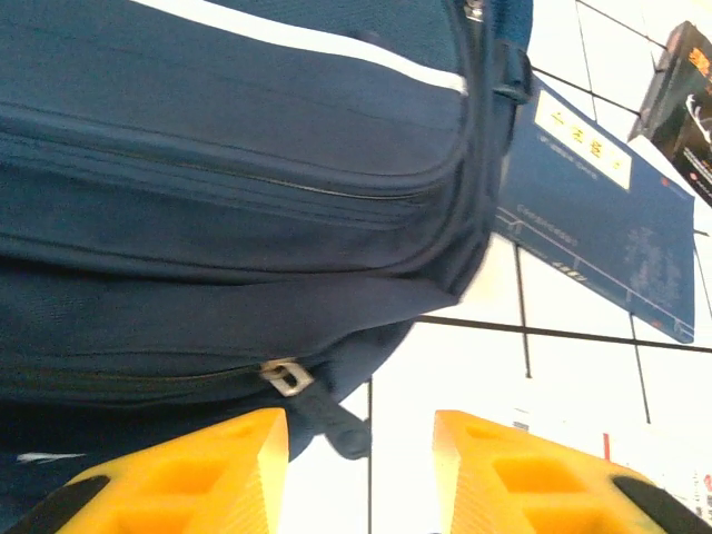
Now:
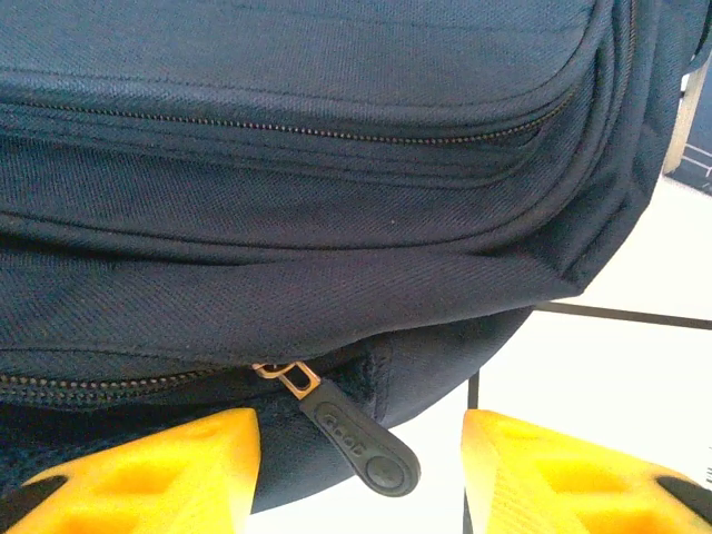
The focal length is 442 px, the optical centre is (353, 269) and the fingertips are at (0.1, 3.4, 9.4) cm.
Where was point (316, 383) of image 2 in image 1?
[307, 381]
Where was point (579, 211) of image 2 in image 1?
[454, 250]
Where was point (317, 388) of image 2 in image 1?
[309, 386]
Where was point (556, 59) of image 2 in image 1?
[444, 150]
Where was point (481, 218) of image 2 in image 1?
[397, 252]
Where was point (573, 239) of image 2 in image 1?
[451, 267]
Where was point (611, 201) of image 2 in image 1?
[472, 244]
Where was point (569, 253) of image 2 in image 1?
[449, 276]
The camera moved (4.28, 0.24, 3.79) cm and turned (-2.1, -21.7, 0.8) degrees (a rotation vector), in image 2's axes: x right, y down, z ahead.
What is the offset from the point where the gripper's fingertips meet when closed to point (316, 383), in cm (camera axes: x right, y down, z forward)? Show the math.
In image 1: (307, 381)
Lens distortion: small
With the camera's turn undone = (307, 381) rotated by (2.1, 21.7, -0.8) degrees = (479, 367)
Shift in x = 479 - 316 = 163 px
Pixels from centre = 479 - 353 = 126 px
Depth = (focal length * move right - pixels from centre * move ahead) / shift = (442 * 4.28 - 126 * 3.79) / 163 = (1891.76 - 477.54) / 163 = 1414.22 / 163 = 8.7 cm
Right of the camera = (x - centre x) * depth / focal length = (316 - 353) * 8.7 / 442 = -0.7 cm
Down from the camera = (y - centre y) * depth / focal length = (383 - 269) * 8.7 / 442 = 2.2 cm
From the fingertips = (right, down, depth) - fingertips = (-0.7, 2.2, 8.7) - (0.1, 3.4, 9.4) = (-0.8, -1.2, -0.7) cm
If I closed now, would that point be between the fingertips? maybe
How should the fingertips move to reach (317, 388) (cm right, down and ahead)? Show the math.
In image 1: (309, 386)
Lens distortion: small
With the camera's turn undone = (309, 386) rotated by (2.1, 21.7, -0.8) degrees = (481, 372)
Shift in x = 481 - 317 = 164 px
Pixels from centre = 481 - 353 = 128 px
Depth = (focal length * move right - pixels from centre * move ahead) / shift = (442 * 4.28 - 128 * 3.79) / 164 = (1891.76 - 485.12) / 164 = 1406.64 / 164 = 8.6 cm
Right of the camera = (x - centre x) * depth / focal length = (317 - 353) * 8.6 / 442 = -0.7 cm
Down from the camera = (y - centre y) * depth / focal length = (388 - 269) * 8.6 / 442 = 2.3 cm
From the fingertips = (right, down, depth) - fingertips = (-0.7, 2.3, 8.6) - (0.1, 3.4, 9.4) = (-0.8, -1.1, -0.8) cm
If I closed now, would that point be between the fingertips? maybe
